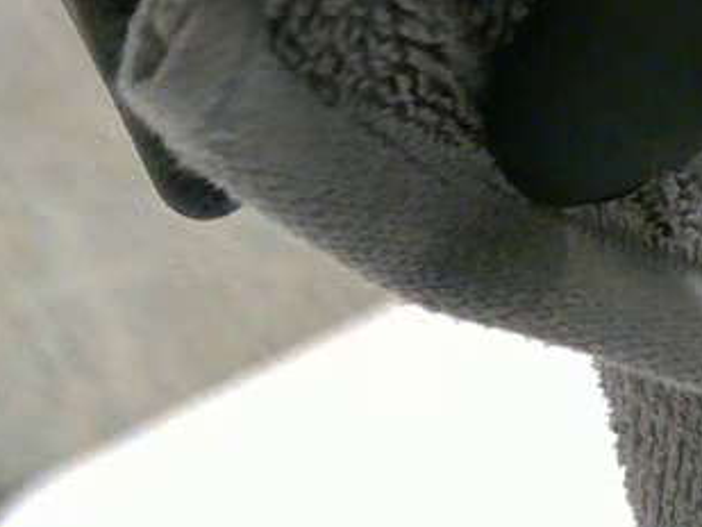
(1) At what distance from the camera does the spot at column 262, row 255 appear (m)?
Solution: 0.715 m.
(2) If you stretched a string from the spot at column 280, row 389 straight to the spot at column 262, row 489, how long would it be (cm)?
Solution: 11.3 cm.
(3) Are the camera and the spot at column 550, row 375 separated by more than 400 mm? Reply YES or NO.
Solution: YES.
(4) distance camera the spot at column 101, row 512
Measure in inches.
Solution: 25.5 in.
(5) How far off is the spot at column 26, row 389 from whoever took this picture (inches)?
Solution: 27.9 in.
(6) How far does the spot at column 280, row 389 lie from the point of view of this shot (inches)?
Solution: 27.2 in.
